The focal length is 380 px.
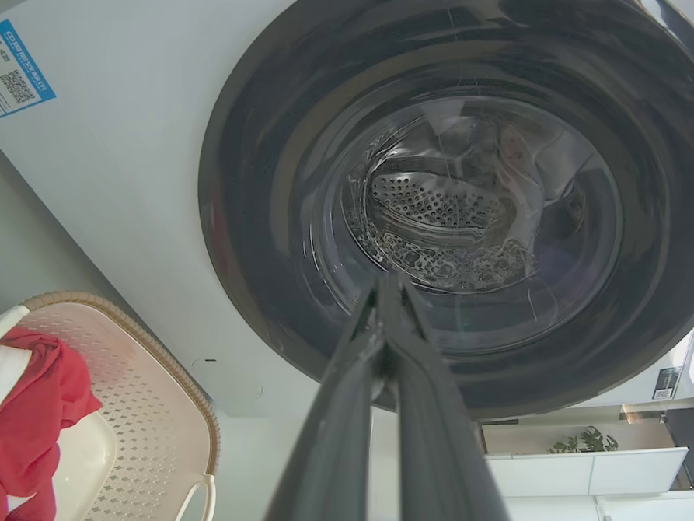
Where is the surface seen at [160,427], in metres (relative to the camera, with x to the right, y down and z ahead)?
(-0.227, 0.204, 0.473)

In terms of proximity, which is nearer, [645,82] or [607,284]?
[645,82]

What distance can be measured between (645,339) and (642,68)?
0.888 feet

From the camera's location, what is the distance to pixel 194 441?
0.47 metres

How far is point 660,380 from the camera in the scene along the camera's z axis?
0.46m

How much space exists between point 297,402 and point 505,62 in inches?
20.27

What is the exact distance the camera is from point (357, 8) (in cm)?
27.8

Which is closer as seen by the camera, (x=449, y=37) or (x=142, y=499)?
(x=449, y=37)

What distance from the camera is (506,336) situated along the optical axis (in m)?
0.44

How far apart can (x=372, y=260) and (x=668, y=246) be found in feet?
0.96

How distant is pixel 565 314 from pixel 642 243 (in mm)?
113

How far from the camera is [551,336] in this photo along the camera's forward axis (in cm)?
41.4

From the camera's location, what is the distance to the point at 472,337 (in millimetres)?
454

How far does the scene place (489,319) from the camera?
0.45 meters

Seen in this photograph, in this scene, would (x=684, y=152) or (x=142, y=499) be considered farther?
(x=142, y=499)

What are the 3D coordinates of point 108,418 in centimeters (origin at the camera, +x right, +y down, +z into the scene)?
(-28.9, 19.3, 47.2)

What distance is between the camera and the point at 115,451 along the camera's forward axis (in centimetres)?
46.3

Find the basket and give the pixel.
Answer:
(141, 387)
